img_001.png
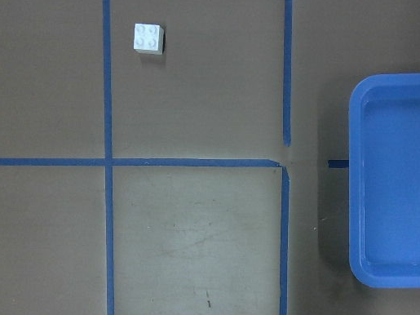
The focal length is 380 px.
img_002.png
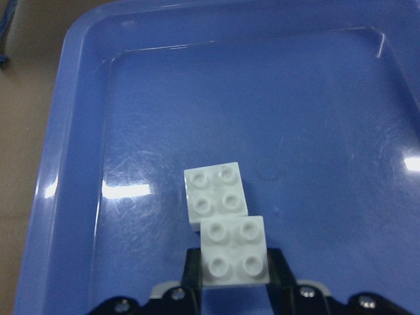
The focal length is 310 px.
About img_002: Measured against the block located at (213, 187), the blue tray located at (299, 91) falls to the right in the image.
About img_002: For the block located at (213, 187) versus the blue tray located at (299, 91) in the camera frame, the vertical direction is down.
